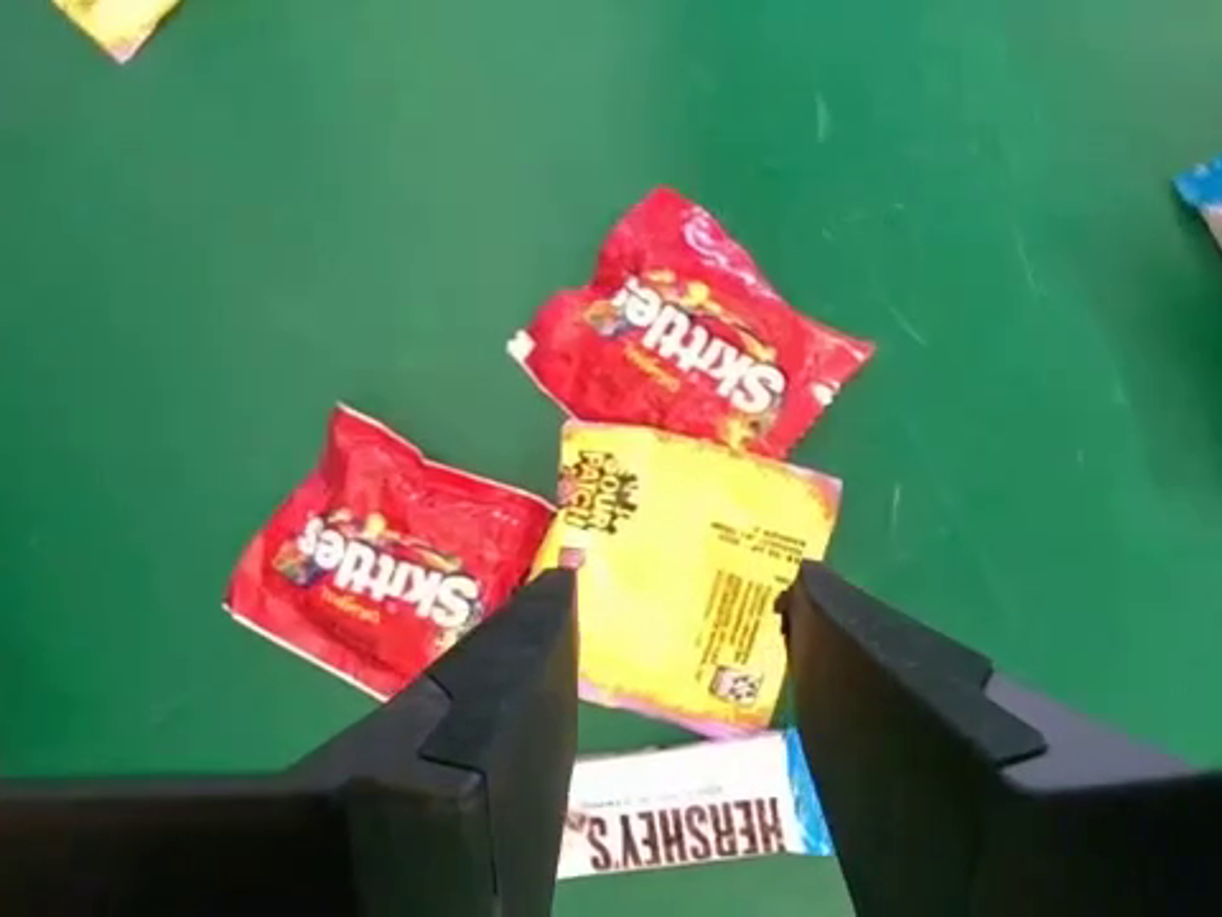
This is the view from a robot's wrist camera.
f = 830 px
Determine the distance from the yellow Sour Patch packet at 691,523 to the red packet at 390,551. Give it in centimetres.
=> 8.7
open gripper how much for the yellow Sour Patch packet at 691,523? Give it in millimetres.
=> 64
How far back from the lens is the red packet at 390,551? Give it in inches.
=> 9.3
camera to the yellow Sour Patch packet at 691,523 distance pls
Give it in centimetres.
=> 22.5
